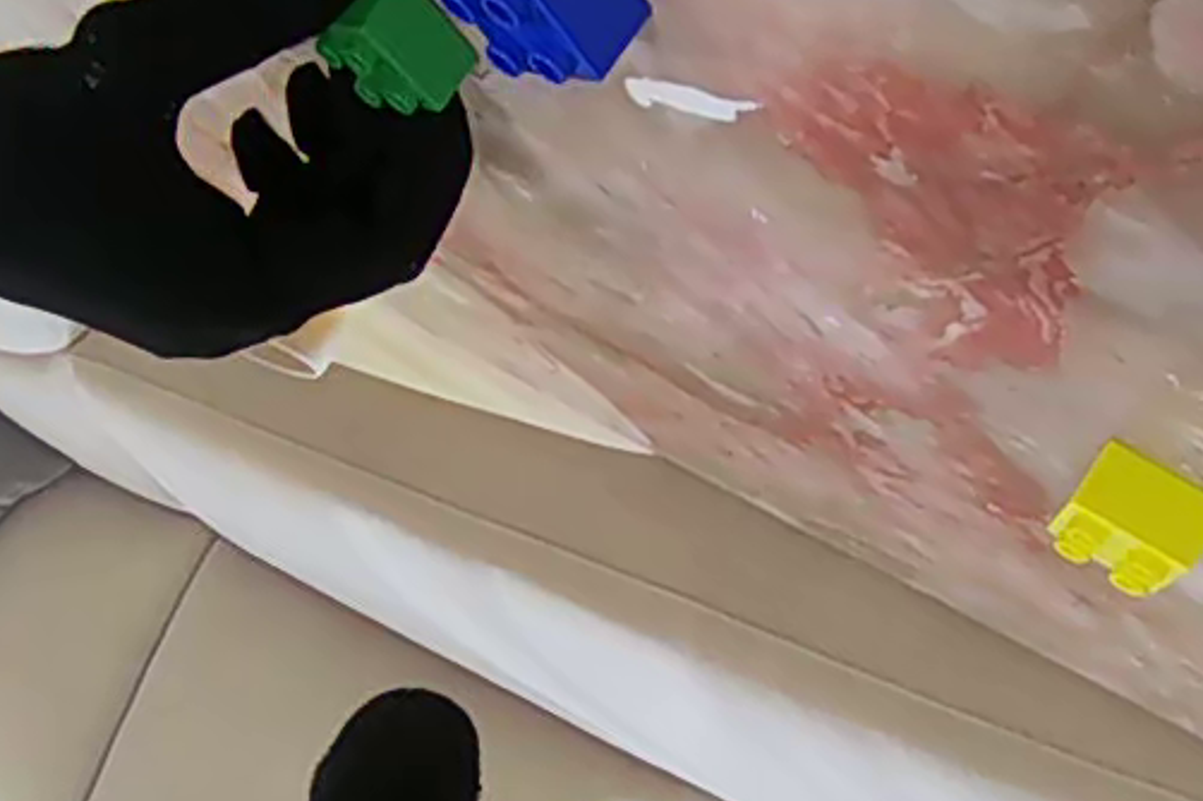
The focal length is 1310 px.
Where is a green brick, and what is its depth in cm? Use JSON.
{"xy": [399, 46], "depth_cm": 30.7}
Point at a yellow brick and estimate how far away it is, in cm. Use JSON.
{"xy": [1144, 521], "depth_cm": 31.7}
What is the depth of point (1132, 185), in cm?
22.4
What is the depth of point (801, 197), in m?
0.303
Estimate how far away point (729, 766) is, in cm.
59.7
